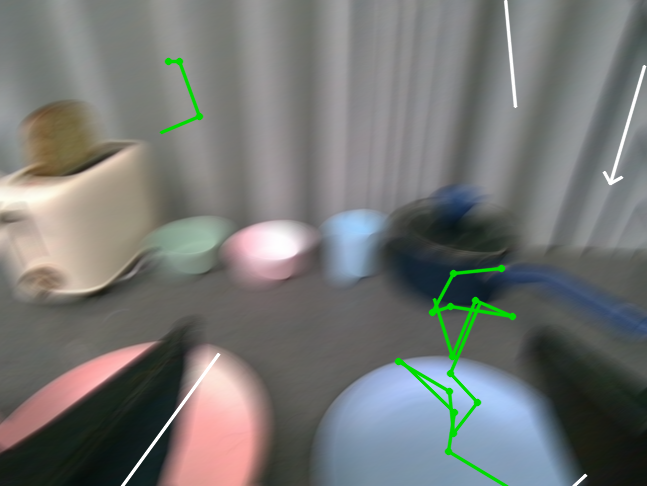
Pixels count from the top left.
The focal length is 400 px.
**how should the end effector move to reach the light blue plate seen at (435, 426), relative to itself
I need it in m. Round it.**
0.10 to the right, then 0.27 down, then 0.17 forward

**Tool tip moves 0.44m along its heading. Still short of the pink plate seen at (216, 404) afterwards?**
No

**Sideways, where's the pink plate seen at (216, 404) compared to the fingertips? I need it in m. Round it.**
0.11 to the left

